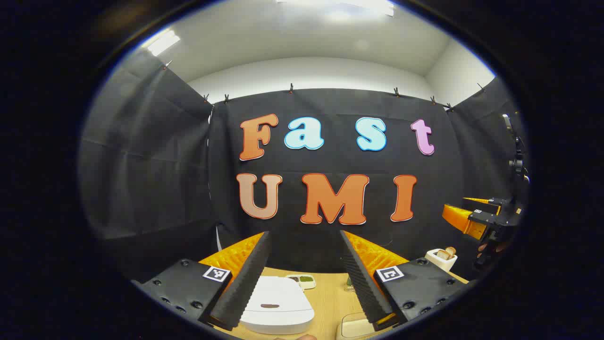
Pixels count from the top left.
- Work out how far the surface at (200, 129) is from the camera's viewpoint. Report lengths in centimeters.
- 94.2 centimeters
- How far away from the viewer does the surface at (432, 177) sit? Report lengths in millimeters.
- 606 millimeters
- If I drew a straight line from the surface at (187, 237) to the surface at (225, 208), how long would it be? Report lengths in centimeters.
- 40.2 centimeters
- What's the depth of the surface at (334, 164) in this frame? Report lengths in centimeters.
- 80.8 centimeters
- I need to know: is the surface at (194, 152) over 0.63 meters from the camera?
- yes
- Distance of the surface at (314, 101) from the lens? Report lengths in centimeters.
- 92.0 centimeters
